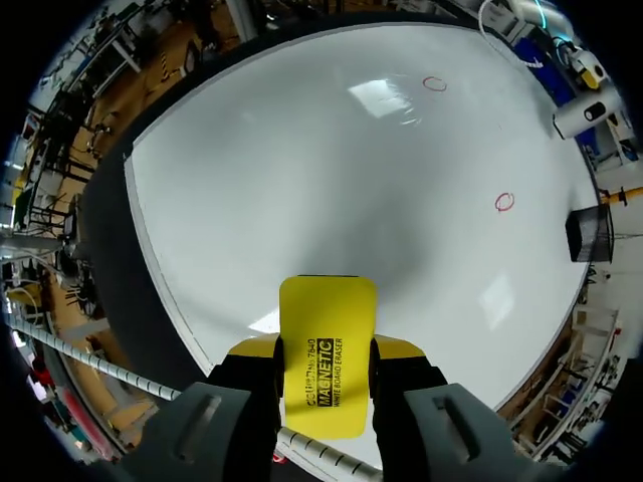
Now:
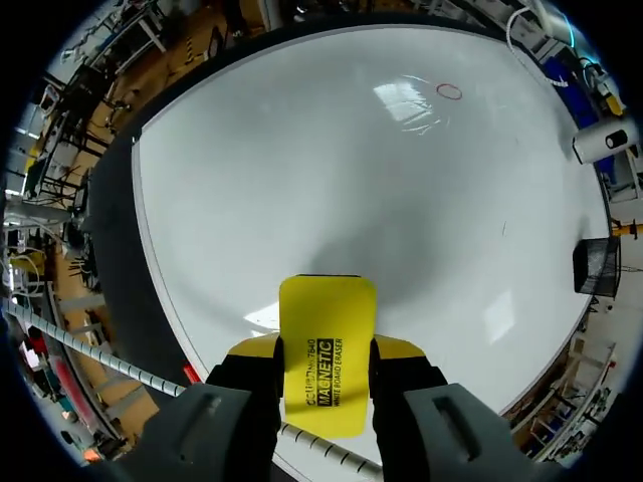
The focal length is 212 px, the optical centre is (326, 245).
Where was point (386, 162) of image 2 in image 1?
[370, 160]
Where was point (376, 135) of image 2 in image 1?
[358, 134]
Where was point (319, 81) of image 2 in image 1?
[299, 87]
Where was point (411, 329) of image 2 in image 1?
[409, 320]
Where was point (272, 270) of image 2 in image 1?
[270, 275]
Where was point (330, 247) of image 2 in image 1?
[322, 248]
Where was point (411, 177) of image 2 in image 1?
[395, 172]
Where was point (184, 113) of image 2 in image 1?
[170, 130]
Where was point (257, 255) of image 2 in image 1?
[254, 262]
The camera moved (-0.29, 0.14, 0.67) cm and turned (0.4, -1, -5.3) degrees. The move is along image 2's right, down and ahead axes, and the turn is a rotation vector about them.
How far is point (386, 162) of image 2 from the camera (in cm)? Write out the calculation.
Match in image 1: (370, 160)
Lens distortion: too large to triangulate
Depth by eye ≈ 16.2 cm
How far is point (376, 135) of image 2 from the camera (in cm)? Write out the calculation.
Match in image 1: (358, 134)
Lens distortion: too large to triangulate
Depth by eye ≈ 16.3 cm
